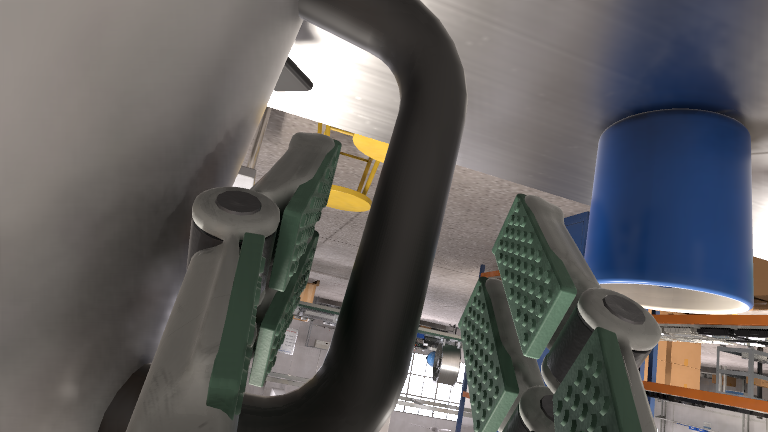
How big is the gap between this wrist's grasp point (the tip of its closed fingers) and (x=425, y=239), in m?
0.013

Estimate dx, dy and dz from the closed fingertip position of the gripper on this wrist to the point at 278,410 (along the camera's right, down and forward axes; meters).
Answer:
(-0.033, 0.036, -0.007)

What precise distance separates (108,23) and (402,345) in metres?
0.103

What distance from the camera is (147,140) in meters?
0.112

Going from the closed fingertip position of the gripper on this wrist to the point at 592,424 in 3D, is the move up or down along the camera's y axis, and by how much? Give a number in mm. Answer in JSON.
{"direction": "down", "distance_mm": 18}

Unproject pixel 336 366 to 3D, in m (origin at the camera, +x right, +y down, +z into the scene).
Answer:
(-0.013, 0.040, 0.132)

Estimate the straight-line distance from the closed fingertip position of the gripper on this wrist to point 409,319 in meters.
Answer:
0.014

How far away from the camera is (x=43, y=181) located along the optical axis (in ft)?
0.315

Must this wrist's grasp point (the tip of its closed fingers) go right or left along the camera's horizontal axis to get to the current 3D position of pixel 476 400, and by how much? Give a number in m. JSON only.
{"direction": "right", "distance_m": 0.019}

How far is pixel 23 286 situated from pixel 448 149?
11.0 cm

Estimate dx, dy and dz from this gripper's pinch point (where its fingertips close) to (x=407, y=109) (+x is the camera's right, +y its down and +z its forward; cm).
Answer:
(0.2, -4.8, 1.8)

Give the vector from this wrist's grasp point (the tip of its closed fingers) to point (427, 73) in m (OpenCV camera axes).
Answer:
(0.008, -0.059, 0.018)

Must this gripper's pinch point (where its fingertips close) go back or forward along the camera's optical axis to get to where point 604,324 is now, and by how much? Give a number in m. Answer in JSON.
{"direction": "back", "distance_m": 0.043}

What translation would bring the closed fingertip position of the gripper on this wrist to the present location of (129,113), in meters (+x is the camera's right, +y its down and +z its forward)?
(-0.061, -0.037, -0.028)

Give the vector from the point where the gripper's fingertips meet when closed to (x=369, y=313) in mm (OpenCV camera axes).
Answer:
(-9, 11, -2)

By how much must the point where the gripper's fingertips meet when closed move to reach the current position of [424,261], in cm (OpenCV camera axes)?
(0.6, -0.2, 0.6)

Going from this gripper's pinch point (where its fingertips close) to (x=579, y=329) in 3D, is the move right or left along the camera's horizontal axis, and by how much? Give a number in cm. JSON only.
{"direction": "right", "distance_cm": 3.3}

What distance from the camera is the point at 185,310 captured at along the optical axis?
2.87 inches

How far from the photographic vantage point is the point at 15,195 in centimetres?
9.3

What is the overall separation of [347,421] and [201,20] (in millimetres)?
106
